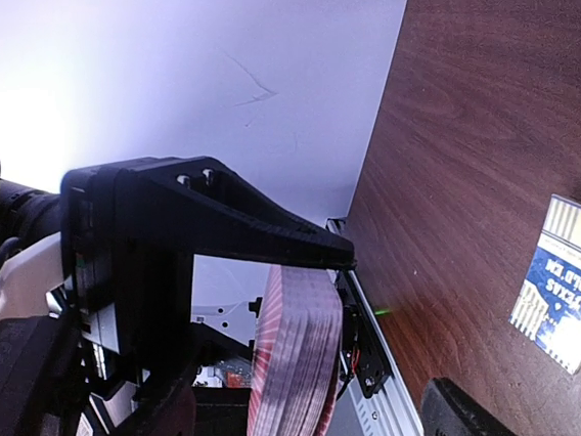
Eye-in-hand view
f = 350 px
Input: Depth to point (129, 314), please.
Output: 11.5 cm
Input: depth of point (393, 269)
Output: 39.8 cm
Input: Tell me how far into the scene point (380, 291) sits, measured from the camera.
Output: 42.3 cm
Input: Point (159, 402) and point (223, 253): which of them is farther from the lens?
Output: Point (223, 253)
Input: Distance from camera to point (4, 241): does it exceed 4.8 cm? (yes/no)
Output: Yes
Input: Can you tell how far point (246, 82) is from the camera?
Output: 47.6 cm
